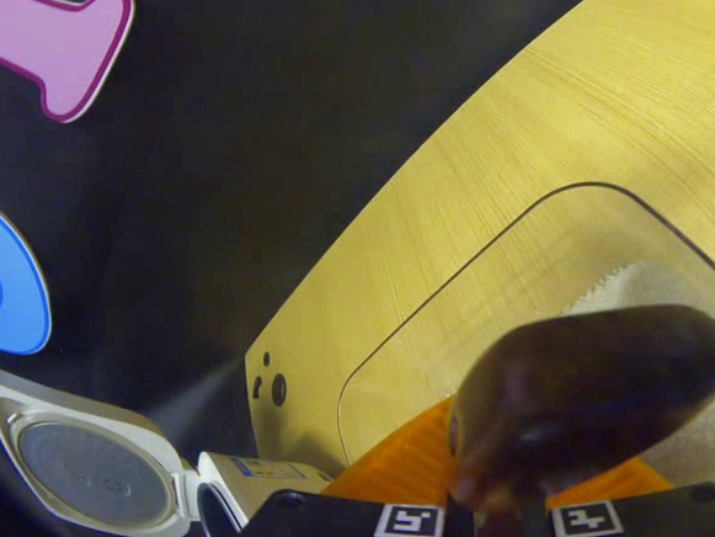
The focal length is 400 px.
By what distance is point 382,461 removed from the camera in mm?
100

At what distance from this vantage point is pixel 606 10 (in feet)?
0.894

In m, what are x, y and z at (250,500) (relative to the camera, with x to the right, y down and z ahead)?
(-0.099, 0.197, 0.247)

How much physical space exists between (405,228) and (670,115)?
284 mm

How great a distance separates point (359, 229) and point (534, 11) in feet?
1.138

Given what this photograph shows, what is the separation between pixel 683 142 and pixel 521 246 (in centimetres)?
15.7

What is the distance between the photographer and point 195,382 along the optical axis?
590mm

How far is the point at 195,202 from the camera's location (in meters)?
0.358

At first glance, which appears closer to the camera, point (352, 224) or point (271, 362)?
point (352, 224)

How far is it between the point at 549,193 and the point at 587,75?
5.67 inches

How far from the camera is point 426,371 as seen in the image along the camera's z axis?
33.5 centimetres

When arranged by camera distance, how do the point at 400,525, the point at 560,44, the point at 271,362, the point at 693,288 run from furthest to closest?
the point at 271,362 > the point at 560,44 > the point at 693,288 > the point at 400,525

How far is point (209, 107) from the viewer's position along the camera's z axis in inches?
11.22

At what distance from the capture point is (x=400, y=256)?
40.8 centimetres

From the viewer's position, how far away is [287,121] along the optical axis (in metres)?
0.330

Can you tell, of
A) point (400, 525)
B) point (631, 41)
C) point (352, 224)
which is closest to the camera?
point (400, 525)

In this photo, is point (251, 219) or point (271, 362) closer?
point (251, 219)

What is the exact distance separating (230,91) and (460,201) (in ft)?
0.778

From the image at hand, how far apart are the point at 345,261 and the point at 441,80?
10.35 inches

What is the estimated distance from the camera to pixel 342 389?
42.6cm

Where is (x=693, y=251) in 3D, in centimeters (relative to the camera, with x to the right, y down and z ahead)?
(19.6, -0.7, 17.3)

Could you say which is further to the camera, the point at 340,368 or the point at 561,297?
the point at 340,368

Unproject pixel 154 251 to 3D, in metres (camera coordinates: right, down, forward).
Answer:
(-0.220, -0.013, 0.383)
